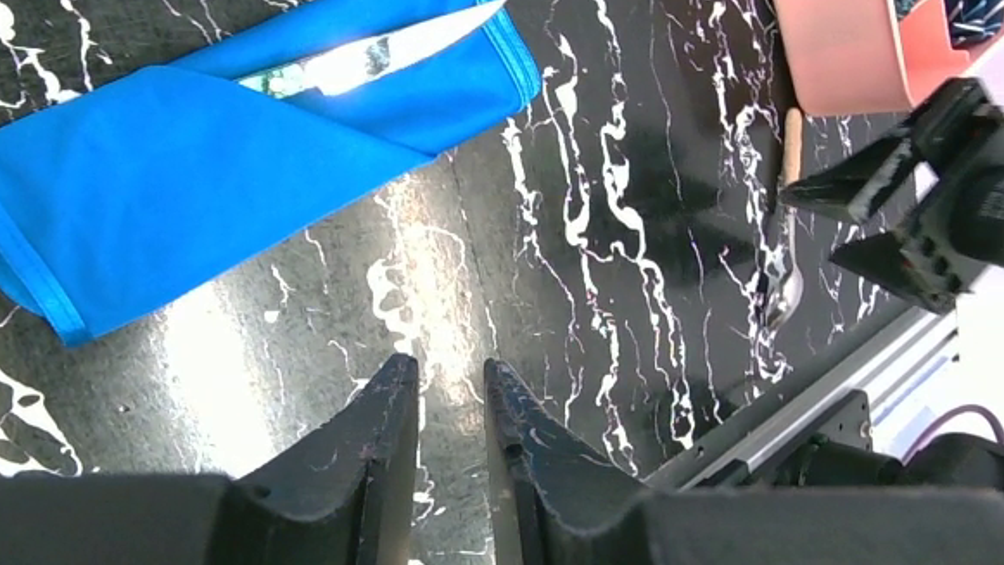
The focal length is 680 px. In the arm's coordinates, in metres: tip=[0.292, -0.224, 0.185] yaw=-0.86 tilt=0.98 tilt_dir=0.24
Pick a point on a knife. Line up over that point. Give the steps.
Knife: at (348, 66)
Where the gripper would land: (232, 316)
Offset right in the picture: about 0.044 m
Offset up in the picture: about 0.111 m
Picture right, in the arm's axes = (cos(yaw), sin(yaw)) = (cos(-0.86), sin(-0.86)) = (0.652, -0.758)
Picture up, in the arm's axes = (-sin(yaw), cos(yaw)) = (0.758, 0.652)
Move = offset right * picture right + offset up * picture up = 0.044 * (0.652, -0.758) + 0.111 * (0.758, 0.652) = (0.113, 0.039) m
Target = tip + move = (0.292, -0.224) + (0.113, 0.039) = (0.405, -0.185) m
Distance to move = sqrt(0.113^2 + 0.039^2) = 0.120 m
Already lined up (within 0.02 m)? 0.120 >= 0.02, so no
